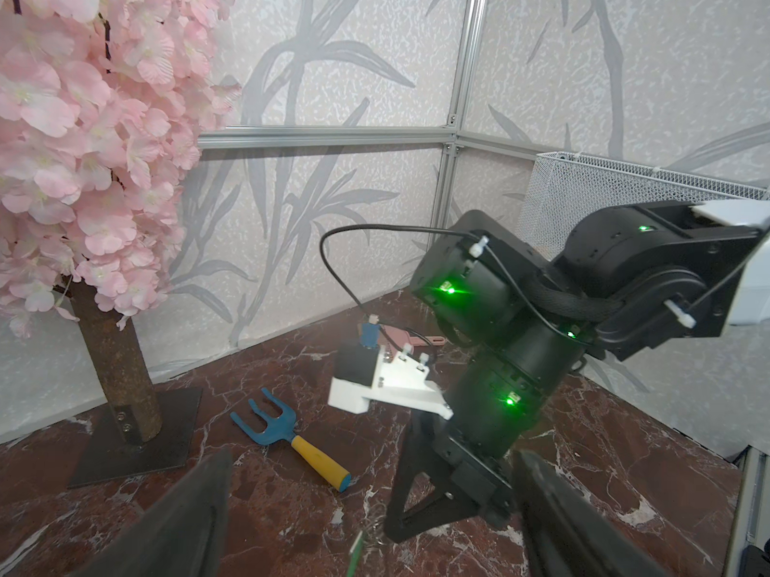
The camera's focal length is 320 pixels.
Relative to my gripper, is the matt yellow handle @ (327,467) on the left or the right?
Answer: left
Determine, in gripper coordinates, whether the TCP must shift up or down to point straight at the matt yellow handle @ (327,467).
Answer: down
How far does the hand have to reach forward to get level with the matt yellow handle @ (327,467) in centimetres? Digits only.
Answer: 23.7
